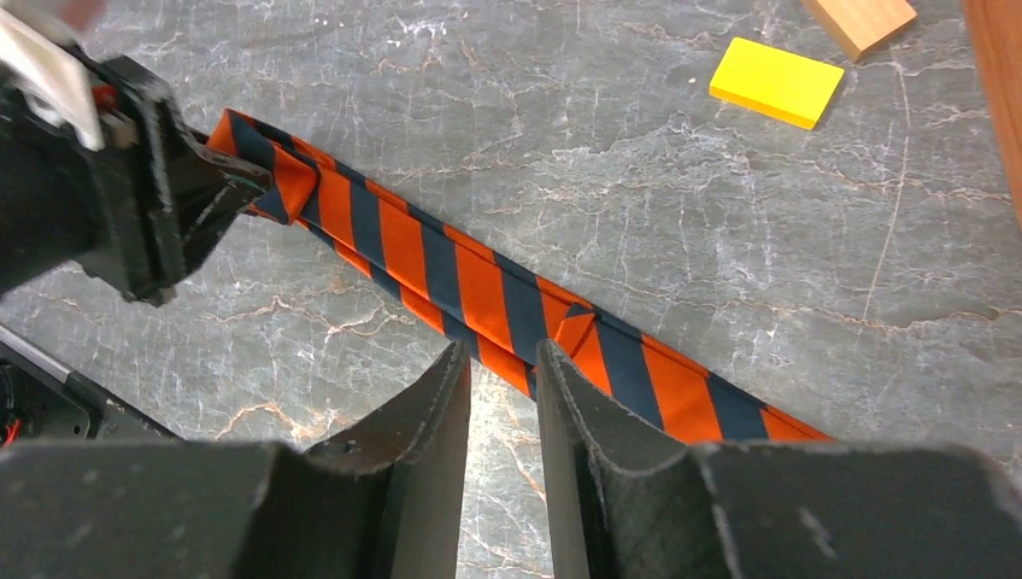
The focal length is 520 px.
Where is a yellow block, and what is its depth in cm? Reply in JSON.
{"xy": [768, 79], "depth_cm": 23.4}
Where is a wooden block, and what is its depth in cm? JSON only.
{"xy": [861, 23], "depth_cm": 22.4}
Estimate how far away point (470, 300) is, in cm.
27.3
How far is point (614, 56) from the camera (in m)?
0.27
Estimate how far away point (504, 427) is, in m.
0.27
